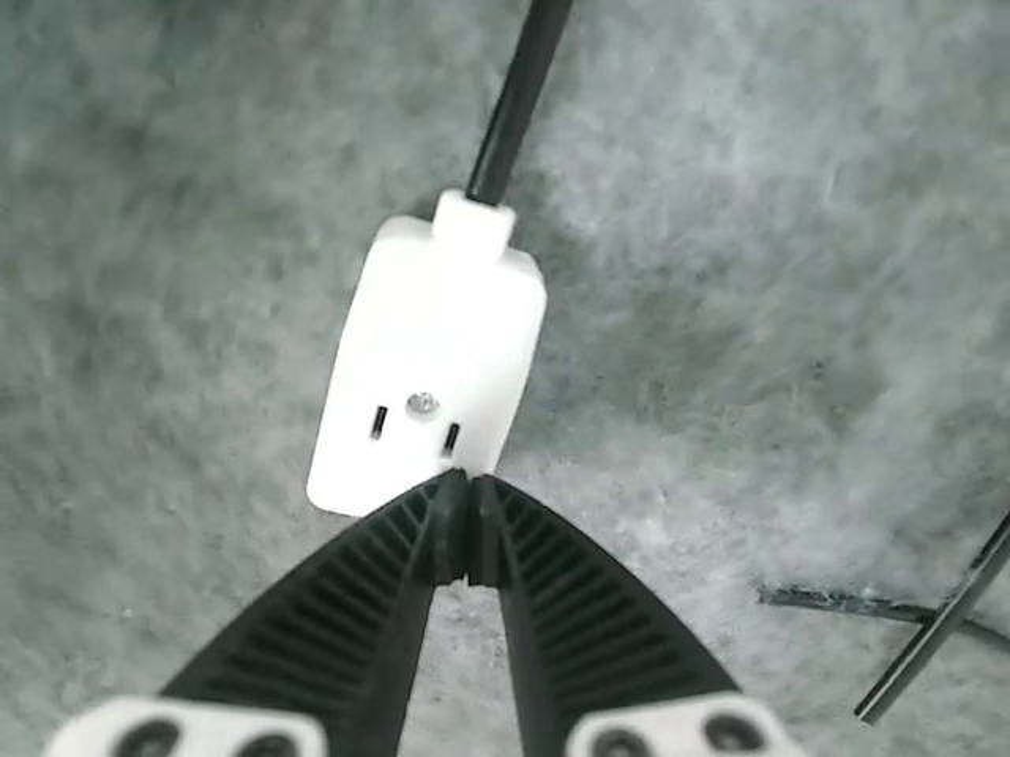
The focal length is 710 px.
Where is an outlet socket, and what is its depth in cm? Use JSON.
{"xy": [422, 369], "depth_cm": 11.3}
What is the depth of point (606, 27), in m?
0.106
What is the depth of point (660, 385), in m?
0.132
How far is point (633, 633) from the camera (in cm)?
8.8
